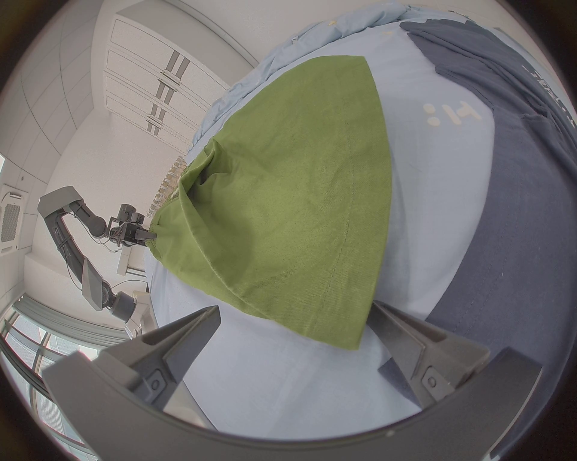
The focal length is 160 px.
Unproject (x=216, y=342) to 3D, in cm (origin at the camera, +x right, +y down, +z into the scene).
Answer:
(-7.2, 11.4, 12.9)

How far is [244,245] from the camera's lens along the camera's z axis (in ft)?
0.449

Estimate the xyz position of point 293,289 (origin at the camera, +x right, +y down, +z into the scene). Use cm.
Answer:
(0.4, 3.6, 9.1)

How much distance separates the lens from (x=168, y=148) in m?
1.852

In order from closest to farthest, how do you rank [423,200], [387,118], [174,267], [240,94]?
[423,200], [387,118], [174,267], [240,94]

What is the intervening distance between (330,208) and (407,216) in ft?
0.153

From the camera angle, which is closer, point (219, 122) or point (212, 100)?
point (219, 122)

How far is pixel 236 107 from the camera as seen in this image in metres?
0.529

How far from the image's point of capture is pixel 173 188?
45.2 cm

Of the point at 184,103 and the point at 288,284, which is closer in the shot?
the point at 288,284

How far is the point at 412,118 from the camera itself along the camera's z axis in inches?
3.33

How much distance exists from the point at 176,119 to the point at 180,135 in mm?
287

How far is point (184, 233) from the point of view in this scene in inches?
9.58

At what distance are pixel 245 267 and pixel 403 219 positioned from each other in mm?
114

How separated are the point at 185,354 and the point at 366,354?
85 millimetres

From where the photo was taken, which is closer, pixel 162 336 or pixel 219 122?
pixel 162 336

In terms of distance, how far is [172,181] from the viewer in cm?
44.1

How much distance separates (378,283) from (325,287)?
0.094 feet

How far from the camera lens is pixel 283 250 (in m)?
0.112

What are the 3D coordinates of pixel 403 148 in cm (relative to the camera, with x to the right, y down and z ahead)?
(8.1, -5.7, 8.4)

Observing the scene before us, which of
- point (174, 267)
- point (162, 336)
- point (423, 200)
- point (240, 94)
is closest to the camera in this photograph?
point (162, 336)

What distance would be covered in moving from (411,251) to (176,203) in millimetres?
378

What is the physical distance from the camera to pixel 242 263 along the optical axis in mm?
123
